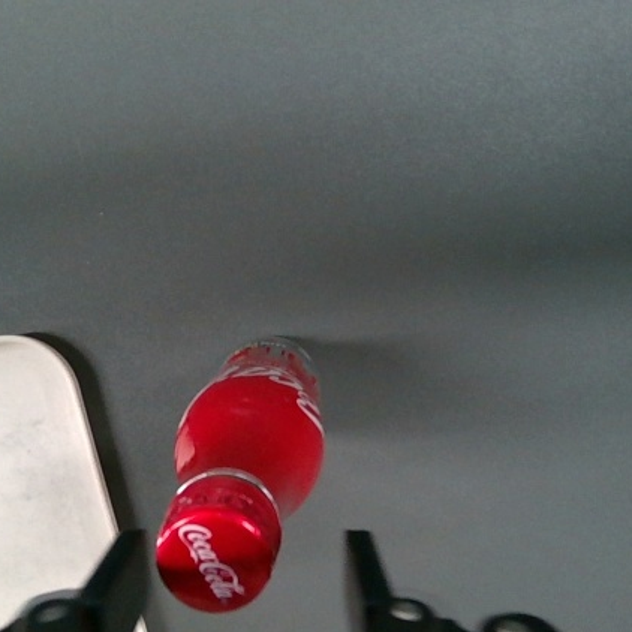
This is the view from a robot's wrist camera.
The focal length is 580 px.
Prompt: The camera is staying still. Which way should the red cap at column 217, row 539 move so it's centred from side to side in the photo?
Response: right

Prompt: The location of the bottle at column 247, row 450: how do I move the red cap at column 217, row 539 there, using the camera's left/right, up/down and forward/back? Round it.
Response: 1 centimeter to the right / 1 centimeter up / 3 centimeters forward

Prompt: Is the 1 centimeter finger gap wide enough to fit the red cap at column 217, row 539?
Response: no

